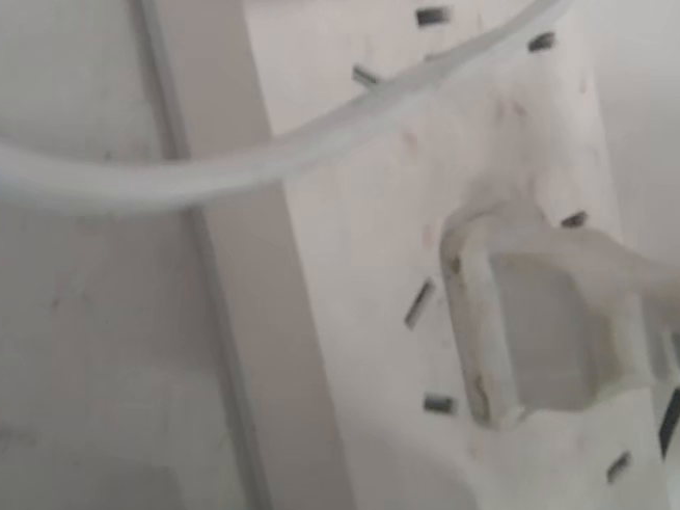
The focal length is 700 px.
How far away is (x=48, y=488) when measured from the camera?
0.095 metres

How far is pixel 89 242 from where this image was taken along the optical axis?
9.5 cm

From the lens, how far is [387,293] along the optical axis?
10.9cm

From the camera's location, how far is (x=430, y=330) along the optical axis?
0.114m

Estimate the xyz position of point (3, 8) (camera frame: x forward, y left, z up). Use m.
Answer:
(0.083, 0.043, 0.030)

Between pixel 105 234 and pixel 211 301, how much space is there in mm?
21

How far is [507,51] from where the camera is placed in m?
0.119

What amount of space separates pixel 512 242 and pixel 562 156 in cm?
2.6

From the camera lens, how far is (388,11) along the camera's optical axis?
105 mm

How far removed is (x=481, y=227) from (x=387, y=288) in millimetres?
18

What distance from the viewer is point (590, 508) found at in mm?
132

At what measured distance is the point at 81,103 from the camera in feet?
0.298

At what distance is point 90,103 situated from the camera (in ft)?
0.301

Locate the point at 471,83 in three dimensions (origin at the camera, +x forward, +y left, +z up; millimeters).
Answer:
(115, -21, 27)

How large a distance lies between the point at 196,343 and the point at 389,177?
38 mm

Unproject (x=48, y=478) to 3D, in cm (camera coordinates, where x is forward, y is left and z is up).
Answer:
(9.5, 3.9, -2.7)
